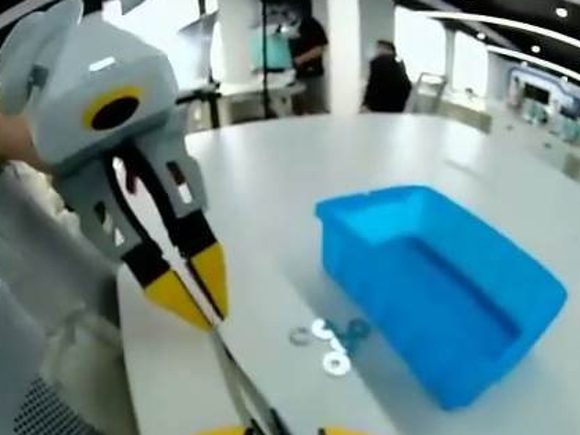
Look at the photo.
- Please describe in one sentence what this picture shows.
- A grey robotic gripper with black and yellow fingertips is positioned over a white table that holds an open blue bin and a few small ring-shaped pieces, with people in the background.
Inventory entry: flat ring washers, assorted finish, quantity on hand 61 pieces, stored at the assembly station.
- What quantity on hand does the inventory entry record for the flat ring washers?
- 61 pieces
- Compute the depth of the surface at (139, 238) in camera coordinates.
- 0.154 m
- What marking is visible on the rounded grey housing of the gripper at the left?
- It bears a dark oval surrounded by a yellow ring.
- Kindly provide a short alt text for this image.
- A robotic gripper works at a white table beside a blue bin and small rings.
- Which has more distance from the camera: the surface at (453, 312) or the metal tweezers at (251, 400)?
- the surface at (453, 312)
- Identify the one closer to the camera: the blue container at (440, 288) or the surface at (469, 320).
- the surface at (469, 320)
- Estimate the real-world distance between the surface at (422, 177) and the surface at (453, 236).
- 0.221 m
